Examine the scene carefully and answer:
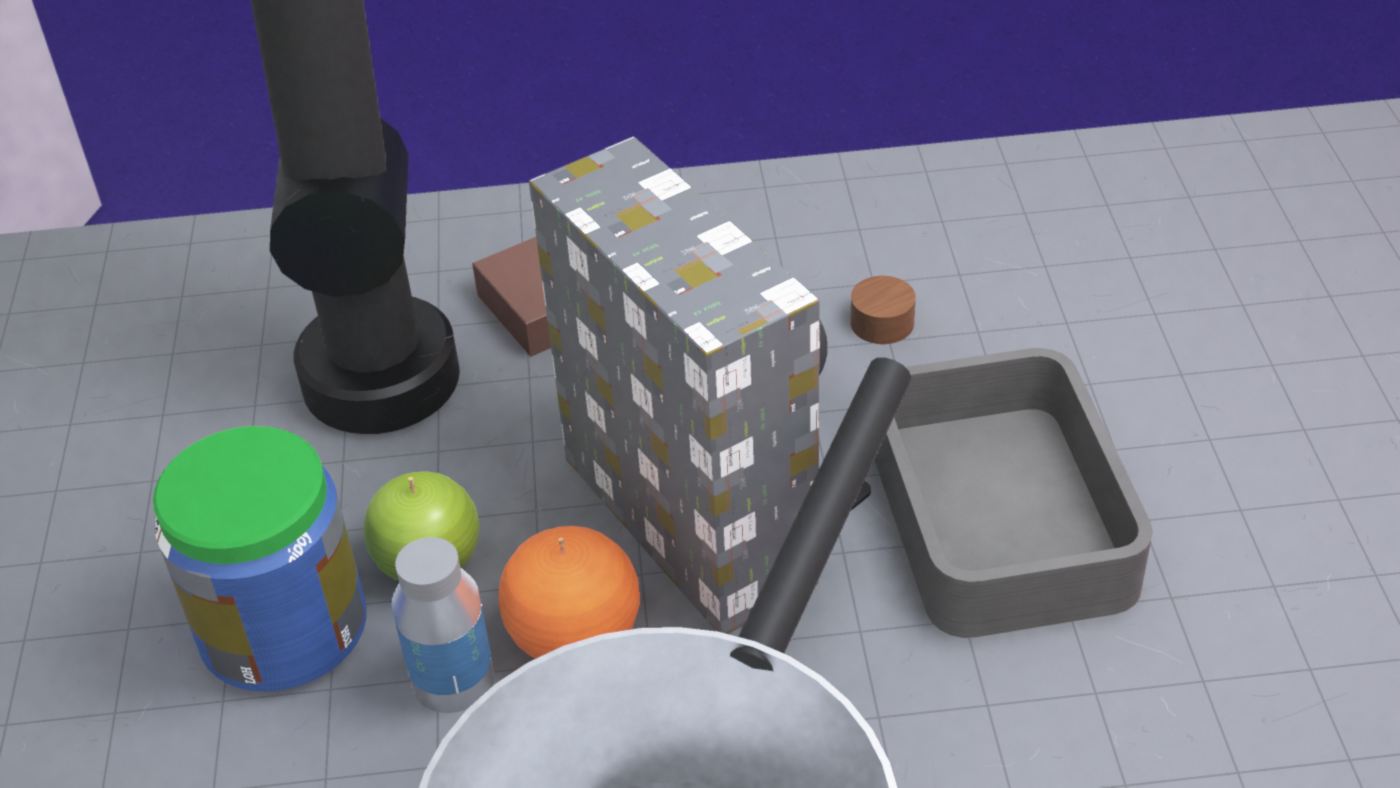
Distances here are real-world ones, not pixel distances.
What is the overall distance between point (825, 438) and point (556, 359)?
0.557 ft

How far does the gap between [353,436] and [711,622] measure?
0.259 meters

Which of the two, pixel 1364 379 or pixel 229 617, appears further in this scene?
pixel 1364 379

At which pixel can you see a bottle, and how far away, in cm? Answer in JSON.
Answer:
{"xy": [441, 627], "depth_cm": 87.2}

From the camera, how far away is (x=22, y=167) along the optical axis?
2.604 meters

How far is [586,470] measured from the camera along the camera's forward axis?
1018mm

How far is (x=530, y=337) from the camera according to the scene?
1.097 meters

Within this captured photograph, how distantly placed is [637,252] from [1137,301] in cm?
40.0

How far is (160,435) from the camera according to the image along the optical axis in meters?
1.072

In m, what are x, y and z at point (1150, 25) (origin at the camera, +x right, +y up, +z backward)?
(0.761, 0.622, -3.053)

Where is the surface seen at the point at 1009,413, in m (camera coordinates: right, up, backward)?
(0.180, -0.011, -1.050)

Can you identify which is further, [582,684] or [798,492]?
[798,492]

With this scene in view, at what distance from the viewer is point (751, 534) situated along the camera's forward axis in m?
0.904

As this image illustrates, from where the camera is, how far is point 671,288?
83.8 cm

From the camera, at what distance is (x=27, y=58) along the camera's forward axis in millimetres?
2572

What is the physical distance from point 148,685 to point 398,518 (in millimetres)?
155

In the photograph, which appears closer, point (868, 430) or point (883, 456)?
point (868, 430)

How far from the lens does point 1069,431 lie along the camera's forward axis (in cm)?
102.3

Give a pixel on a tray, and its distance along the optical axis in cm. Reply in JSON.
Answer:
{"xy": [1011, 496], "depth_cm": 100.3}
